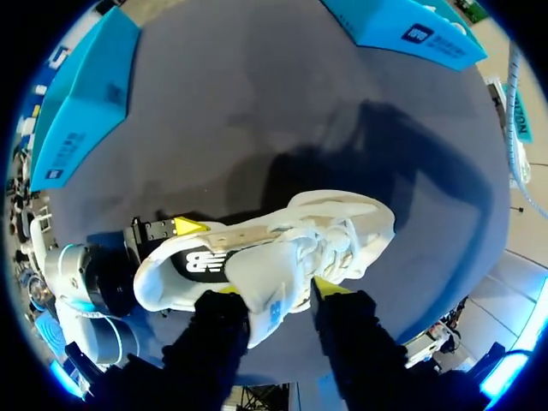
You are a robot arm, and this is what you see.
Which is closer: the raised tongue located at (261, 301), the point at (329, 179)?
raised tongue located at (261, 301)

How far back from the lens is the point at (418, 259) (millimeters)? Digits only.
247

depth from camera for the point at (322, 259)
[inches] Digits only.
5.2

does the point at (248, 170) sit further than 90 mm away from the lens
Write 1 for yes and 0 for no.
1

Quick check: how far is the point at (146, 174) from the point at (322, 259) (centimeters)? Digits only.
26.2

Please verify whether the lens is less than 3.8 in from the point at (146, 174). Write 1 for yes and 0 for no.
0

